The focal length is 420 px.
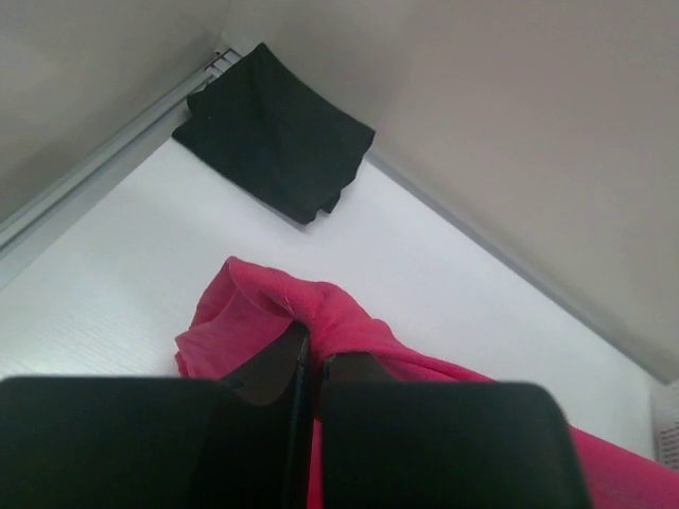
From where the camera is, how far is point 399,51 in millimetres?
553

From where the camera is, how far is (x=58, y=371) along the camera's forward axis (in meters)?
0.341

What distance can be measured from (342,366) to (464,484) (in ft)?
0.189

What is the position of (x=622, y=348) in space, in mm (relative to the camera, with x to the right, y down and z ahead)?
(537, 171, 782)

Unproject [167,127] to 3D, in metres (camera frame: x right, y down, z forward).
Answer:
(-0.214, -0.163, 0.515)

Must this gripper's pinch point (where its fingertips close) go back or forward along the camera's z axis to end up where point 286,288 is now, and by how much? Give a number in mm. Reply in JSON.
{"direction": "back", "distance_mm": 19}

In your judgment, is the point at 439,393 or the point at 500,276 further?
the point at 500,276

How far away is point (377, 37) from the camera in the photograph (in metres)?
0.551

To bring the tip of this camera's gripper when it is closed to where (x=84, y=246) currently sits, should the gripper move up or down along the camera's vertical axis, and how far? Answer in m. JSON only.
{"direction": "up", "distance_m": 0.028}

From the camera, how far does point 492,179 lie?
64.4 cm

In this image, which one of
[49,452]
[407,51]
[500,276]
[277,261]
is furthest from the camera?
[500,276]

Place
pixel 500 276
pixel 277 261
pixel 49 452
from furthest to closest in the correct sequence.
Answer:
pixel 500 276
pixel 277 261
pixel 49 452

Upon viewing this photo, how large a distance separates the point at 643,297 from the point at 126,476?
2.827 feet

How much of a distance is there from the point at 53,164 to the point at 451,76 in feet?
1.589

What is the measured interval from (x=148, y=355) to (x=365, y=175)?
0.404 metres

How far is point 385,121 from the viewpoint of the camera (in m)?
0.636

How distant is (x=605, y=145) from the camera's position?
21.51 inches

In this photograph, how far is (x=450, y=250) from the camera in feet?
2.167

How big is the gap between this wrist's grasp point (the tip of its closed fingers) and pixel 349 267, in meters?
0.395

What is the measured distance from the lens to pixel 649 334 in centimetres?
75.9

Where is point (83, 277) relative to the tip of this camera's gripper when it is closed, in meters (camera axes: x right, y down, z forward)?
(-0.231, 0.001, 0.233)

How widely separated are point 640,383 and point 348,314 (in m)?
0.866

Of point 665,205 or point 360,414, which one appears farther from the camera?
point 665,205

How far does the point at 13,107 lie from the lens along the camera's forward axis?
33.6cm

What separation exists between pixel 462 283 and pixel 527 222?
15.9 cm

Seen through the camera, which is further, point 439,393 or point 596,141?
point 596,141

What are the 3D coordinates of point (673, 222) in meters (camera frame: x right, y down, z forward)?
(0.477, -0.052, 0.589)
